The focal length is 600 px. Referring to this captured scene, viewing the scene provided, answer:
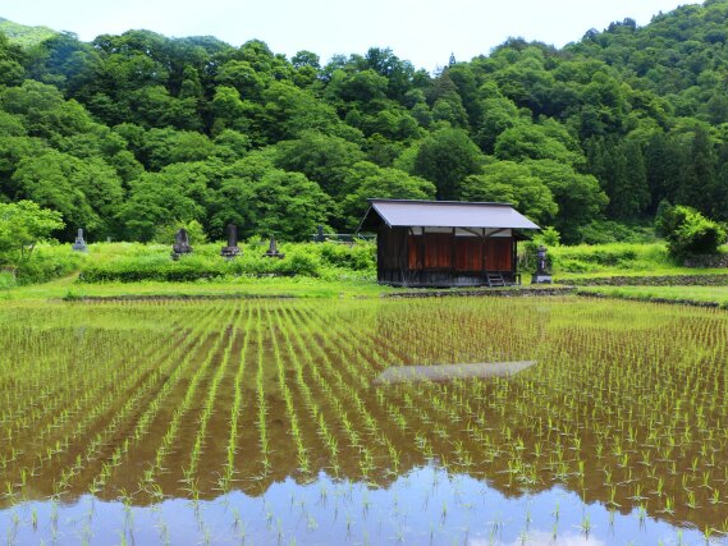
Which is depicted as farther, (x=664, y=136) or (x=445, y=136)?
(x=664, y=136)

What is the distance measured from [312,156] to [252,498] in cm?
3806

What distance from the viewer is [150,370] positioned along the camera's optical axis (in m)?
7.70

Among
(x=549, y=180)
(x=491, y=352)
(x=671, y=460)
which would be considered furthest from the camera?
(x=549, y=180)

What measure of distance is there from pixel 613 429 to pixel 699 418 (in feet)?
3.35

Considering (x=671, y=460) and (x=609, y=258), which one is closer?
(x=671, y=460)

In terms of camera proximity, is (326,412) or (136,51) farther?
(136,51)

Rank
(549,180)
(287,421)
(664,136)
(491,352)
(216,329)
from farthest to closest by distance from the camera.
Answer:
(664,136), (549,180), (216,329), (491,352), (287,421)

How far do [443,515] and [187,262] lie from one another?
19027 mm

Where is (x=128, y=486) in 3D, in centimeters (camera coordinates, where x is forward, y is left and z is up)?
(404, 161, -146)

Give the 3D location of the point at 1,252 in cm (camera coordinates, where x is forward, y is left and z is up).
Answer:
(1766, 1087, 62)

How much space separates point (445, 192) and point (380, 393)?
122 ft

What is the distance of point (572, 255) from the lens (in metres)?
28.2

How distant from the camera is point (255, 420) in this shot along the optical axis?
18.3 ft

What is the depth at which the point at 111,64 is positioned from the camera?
174ft

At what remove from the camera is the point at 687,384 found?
7.22 m

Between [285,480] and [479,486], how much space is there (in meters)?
1.36

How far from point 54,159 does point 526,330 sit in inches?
1285

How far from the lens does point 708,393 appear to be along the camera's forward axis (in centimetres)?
679

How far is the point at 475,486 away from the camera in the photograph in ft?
13.7

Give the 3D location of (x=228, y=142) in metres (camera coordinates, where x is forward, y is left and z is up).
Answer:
(45.59, 10.41, 10.01)

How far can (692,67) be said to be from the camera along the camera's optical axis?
6753cm

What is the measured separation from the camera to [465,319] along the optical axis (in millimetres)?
13454
